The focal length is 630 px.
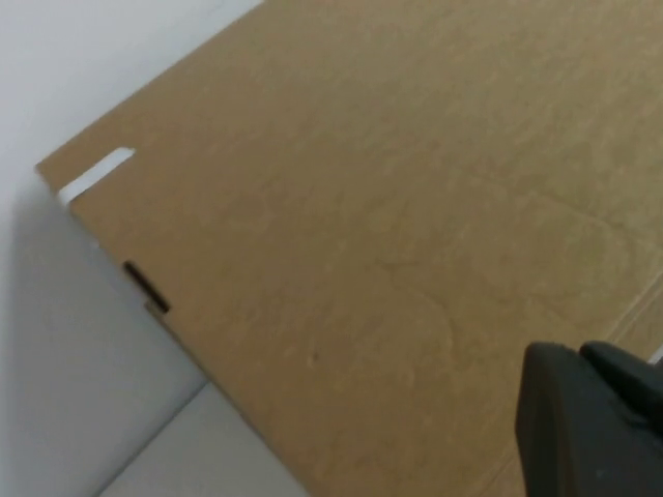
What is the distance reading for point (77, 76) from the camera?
0.338m

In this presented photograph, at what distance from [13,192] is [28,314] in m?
0.073

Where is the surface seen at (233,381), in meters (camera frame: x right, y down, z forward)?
(-0.038, 0.048, 0.236)

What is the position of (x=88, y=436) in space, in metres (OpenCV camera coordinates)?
(-0.163, 0.121, 0.422)

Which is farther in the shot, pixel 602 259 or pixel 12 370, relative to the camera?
pixel 12 370

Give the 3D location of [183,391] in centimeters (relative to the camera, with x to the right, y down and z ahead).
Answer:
(-11.0, 10.1, 46.5)

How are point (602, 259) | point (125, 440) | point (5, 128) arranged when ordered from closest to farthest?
point (602, 259)
point (5, 128)
point (125, 440)

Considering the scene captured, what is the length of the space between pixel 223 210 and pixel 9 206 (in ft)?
0.431

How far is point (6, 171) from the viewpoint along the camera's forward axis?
0.332 meters

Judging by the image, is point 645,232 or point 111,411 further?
point 111,411

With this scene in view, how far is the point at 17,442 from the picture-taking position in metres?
0.389

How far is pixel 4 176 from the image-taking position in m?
0.332

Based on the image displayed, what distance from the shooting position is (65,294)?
37.6cm

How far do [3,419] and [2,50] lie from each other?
0.699 ft

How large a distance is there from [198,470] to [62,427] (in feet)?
0.303

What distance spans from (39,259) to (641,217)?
306 millimetres

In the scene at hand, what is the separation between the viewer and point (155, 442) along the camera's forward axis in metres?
0.454

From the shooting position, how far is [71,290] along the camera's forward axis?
1.239ft

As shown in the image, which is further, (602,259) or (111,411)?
(111,411)

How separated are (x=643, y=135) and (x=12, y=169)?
1.000 ft

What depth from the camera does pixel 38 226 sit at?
35.2cm

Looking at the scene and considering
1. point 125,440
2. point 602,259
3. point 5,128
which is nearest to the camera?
point 602,259

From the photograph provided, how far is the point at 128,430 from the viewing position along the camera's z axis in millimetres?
443
